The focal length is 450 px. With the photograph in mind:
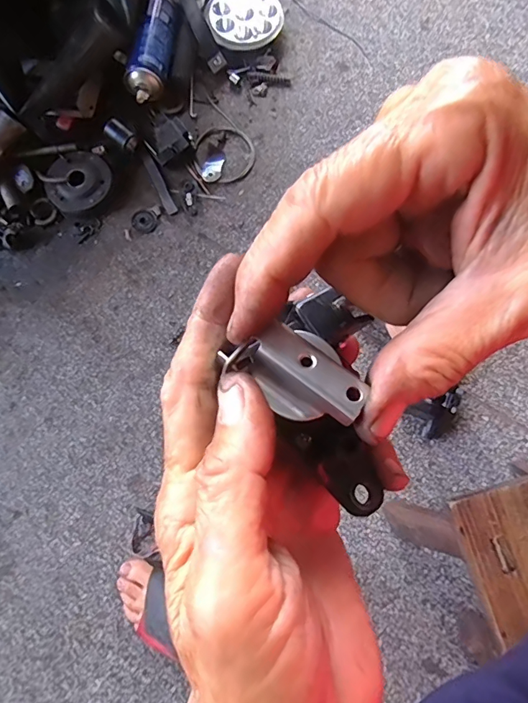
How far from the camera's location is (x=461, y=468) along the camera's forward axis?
64.7 cm

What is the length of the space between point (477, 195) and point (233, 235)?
2.073 ft

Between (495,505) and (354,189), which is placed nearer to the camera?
(354,189)

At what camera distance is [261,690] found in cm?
11.1

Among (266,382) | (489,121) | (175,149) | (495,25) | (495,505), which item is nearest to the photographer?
(489,121)

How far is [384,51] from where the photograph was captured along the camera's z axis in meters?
0.781

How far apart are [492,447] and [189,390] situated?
0.629 metres

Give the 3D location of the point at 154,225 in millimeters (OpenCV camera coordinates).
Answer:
(-175, -201, 719)

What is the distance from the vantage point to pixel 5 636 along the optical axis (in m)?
0.616

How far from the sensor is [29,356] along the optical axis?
0.686m

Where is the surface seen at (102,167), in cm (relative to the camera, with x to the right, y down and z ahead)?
(-25.5, -29.1, 71.0)

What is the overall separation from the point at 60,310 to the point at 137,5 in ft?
1.637

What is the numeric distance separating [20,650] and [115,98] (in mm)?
832

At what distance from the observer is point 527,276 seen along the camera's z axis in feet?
0.375

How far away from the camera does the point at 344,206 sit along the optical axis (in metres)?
0.110

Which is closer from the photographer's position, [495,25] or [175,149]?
[175,149]

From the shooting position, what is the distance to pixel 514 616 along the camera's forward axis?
444 mm

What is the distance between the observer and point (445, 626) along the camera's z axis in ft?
1.989

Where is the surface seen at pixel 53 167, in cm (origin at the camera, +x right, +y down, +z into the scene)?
(-32.9, -28.9, 70.2)

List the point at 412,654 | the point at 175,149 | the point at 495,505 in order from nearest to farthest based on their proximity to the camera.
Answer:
the point at 495,505
the point at 412,654
the point at 175,149

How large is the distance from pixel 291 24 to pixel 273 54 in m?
0.081

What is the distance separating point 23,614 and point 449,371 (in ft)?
2.340

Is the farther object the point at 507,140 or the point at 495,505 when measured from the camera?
the point at 495,505
